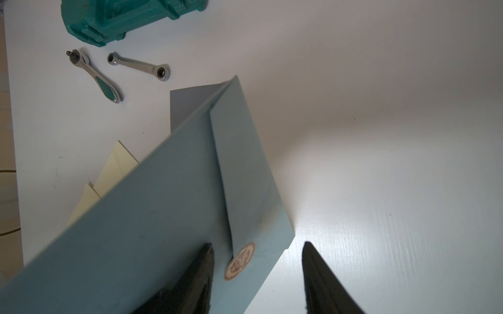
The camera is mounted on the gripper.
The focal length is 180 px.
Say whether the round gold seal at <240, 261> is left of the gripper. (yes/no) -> Yes
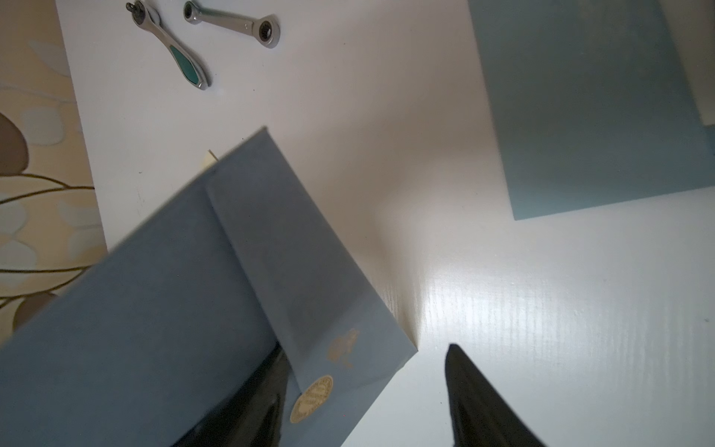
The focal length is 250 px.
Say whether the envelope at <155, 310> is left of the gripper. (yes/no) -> Yes
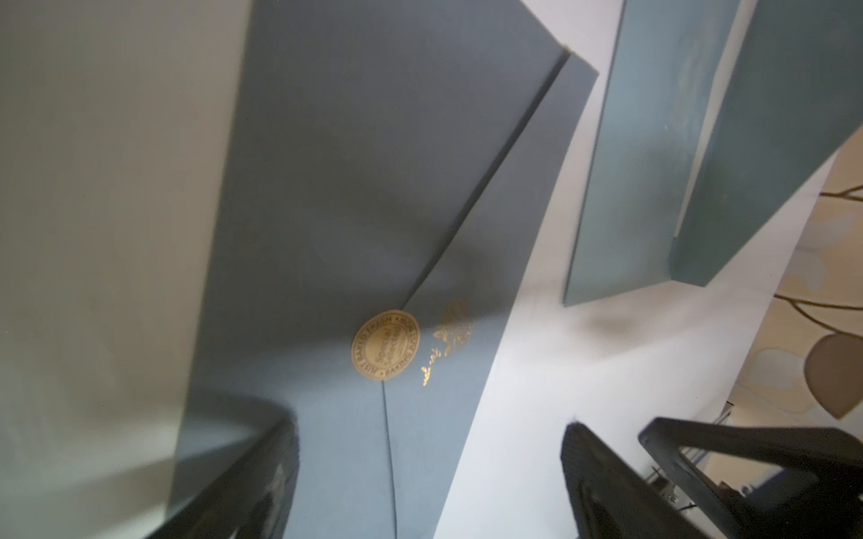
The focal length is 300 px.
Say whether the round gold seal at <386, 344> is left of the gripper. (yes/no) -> Yes
